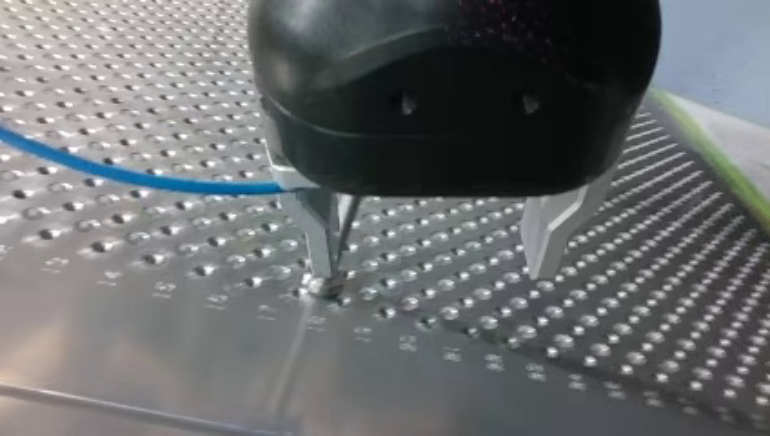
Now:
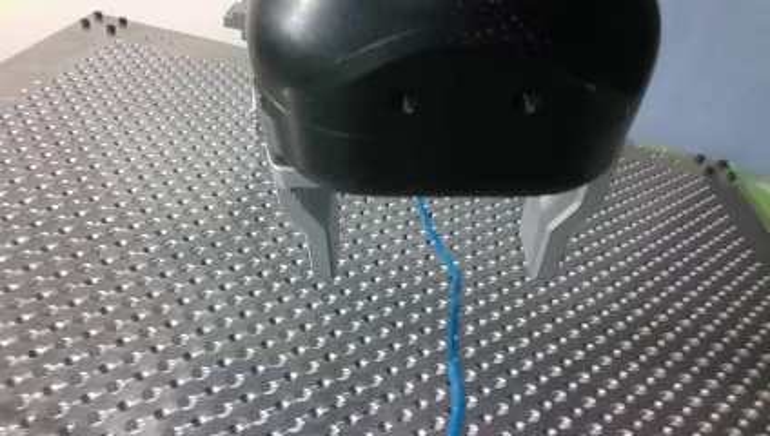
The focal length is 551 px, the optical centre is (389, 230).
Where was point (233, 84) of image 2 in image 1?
out of view
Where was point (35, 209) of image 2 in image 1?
out of view
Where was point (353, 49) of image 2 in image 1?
moved
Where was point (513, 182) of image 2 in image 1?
on the gripper
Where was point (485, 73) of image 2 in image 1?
on the gripper
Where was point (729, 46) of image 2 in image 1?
out of view
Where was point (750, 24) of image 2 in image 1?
out of view
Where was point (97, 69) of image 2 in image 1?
out of view
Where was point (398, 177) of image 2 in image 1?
on the gripper
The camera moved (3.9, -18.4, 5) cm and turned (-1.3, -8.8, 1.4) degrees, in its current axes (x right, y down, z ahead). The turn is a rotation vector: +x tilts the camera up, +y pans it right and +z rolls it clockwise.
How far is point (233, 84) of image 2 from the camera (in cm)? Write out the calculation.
In image 1: out of view, so can't triangulate
Estimated depth ~ 61.6 cm
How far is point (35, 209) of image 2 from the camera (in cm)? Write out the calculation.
In image 1: out of view, so can't triangulate
Estimated depth ~ 40.0 cm
